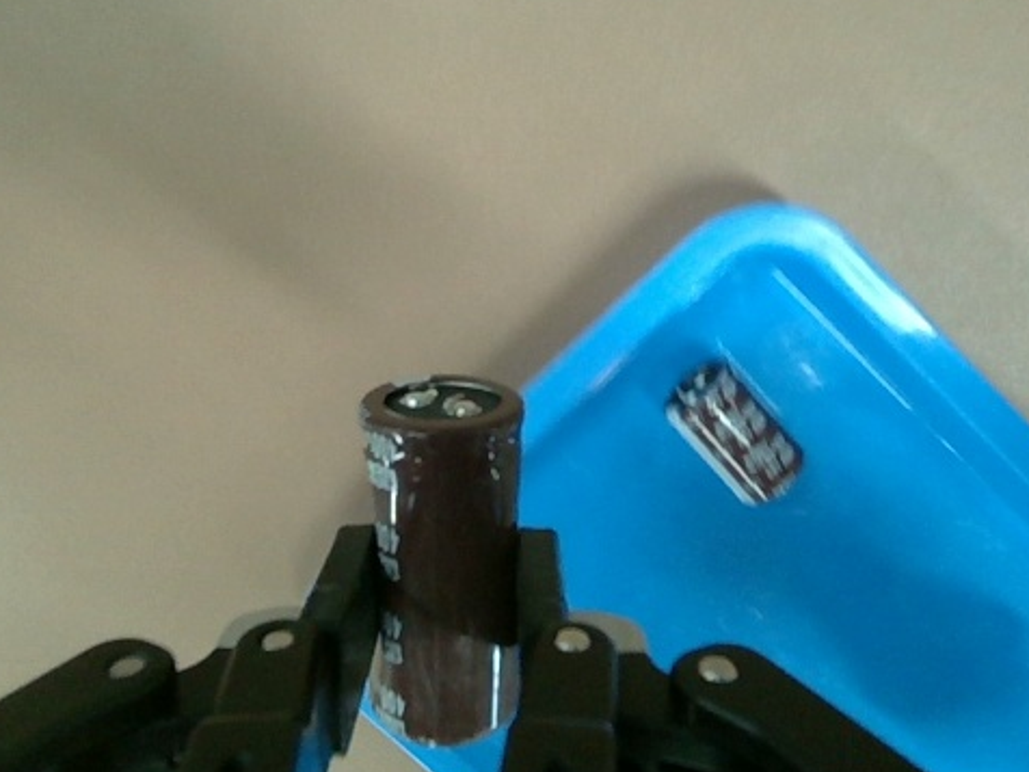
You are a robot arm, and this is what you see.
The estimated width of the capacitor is 2.5 centimeters.
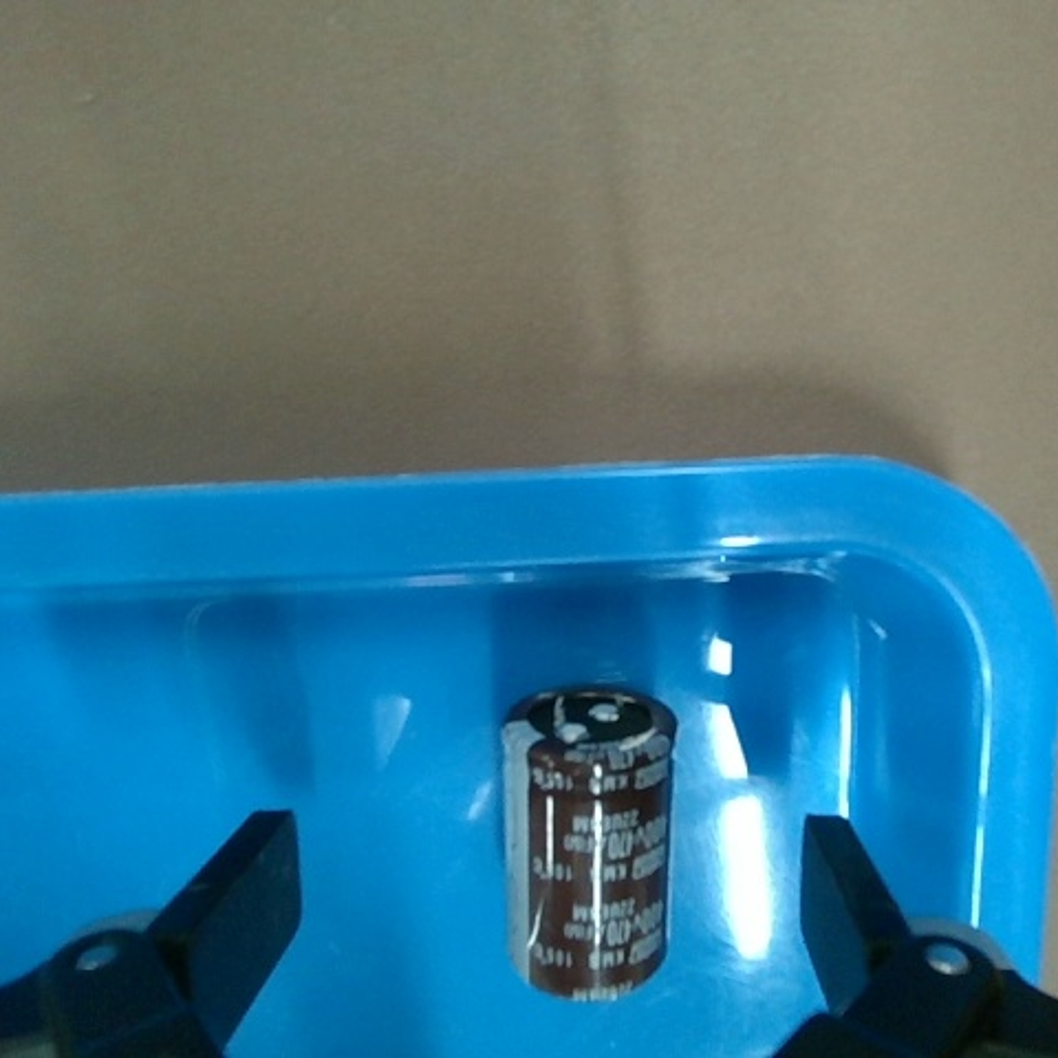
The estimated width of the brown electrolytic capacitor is 2.7 centimeters.
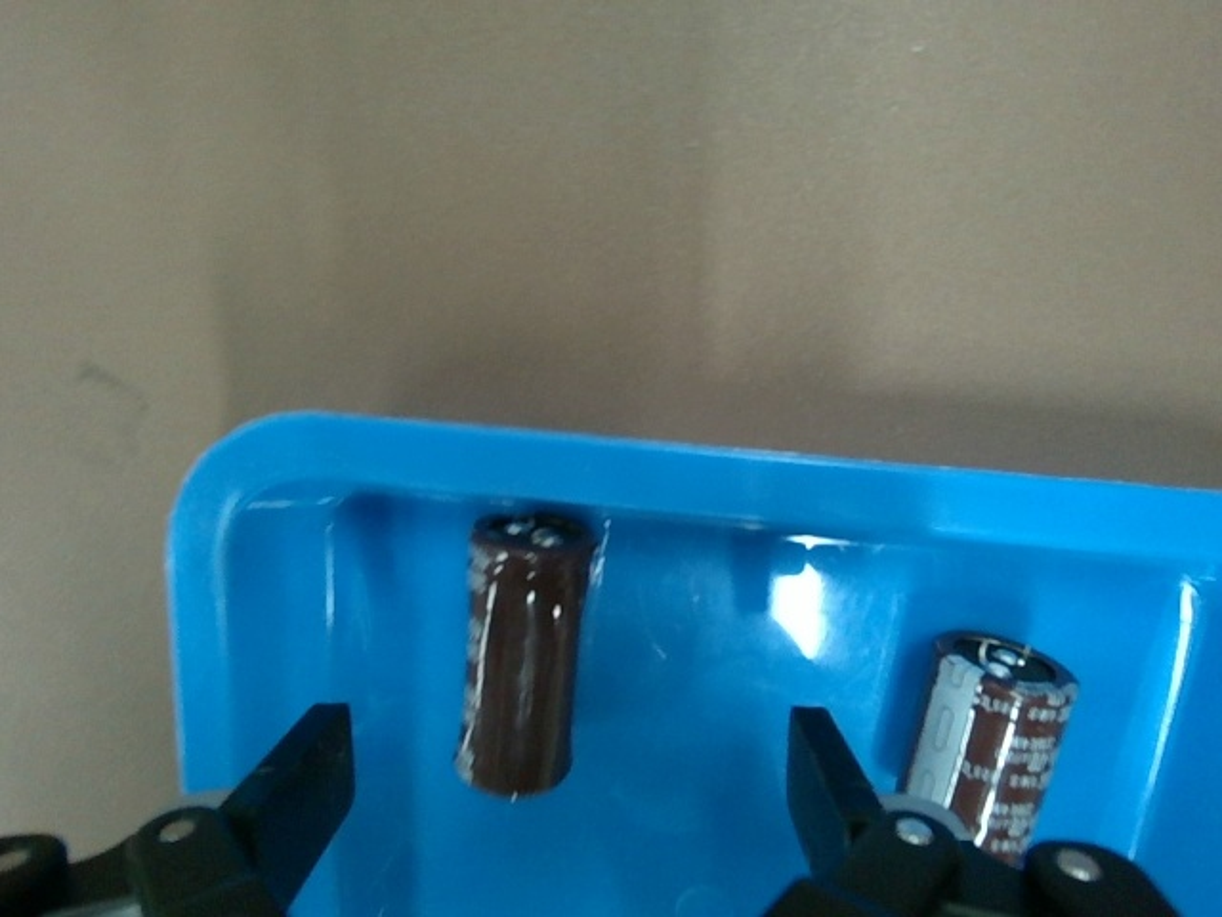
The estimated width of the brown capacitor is 2.4 centimeters.
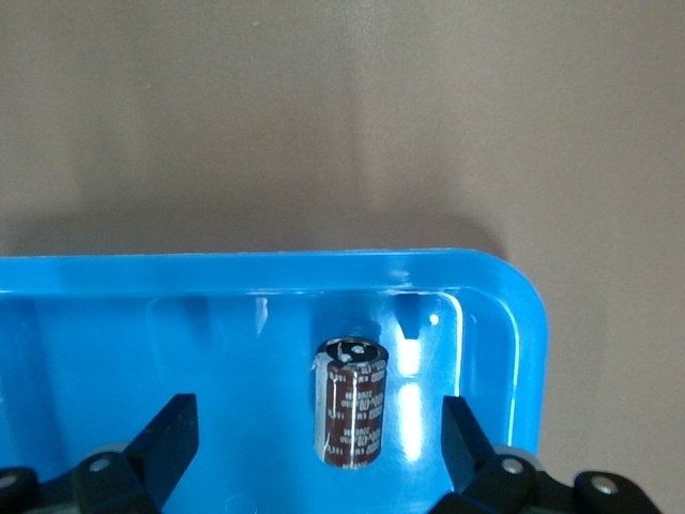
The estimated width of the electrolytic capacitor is 2.8 centimeters.
